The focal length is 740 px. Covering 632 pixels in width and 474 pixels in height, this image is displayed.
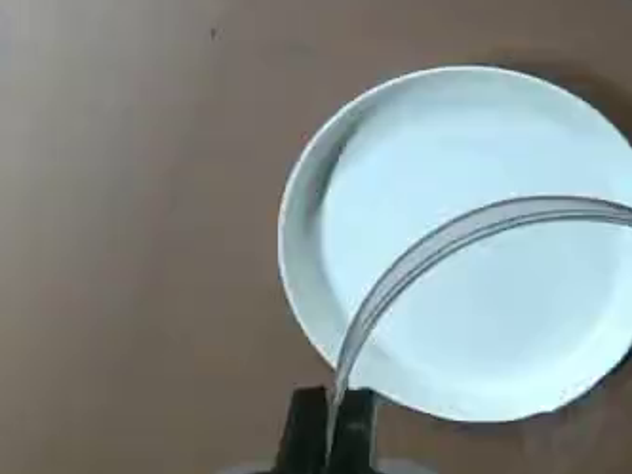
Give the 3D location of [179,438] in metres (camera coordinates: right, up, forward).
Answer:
(-0.079, -0.118, 0.455)

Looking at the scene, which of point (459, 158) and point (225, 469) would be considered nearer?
point (459, 158)

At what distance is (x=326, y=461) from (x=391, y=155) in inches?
9.86

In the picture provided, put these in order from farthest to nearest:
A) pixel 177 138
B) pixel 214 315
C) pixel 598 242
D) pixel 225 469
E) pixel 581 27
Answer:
pixel 225 469 → pixel 214 315 → pixel 177 138 → pixel 598 242 → pixel 581 27

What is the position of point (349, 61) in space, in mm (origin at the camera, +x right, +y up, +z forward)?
(16, 85, 350)

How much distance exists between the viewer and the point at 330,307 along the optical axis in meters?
0.39

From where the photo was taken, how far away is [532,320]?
37.5 cm

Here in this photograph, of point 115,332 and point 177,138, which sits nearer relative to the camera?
point 177,138

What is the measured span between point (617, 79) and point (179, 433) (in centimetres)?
31.4

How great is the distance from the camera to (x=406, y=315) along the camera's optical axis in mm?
389

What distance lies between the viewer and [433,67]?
13.46 inches

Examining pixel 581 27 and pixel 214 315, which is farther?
pixel 214 315

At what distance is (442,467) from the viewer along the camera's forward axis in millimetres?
424

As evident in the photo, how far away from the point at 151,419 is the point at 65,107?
0.618 ft

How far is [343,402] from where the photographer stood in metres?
0.14

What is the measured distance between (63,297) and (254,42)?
0.19 meters

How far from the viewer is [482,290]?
37.5cm

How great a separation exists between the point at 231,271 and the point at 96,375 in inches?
4.42

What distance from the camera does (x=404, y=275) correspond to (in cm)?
29.2

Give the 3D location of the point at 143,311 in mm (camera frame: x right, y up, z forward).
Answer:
(-95, -41, 427)

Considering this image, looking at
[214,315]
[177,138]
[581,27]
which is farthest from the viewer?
[214,315]

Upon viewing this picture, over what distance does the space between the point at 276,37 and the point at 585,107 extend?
14.9 cm

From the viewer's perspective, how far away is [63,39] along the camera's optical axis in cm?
37.8
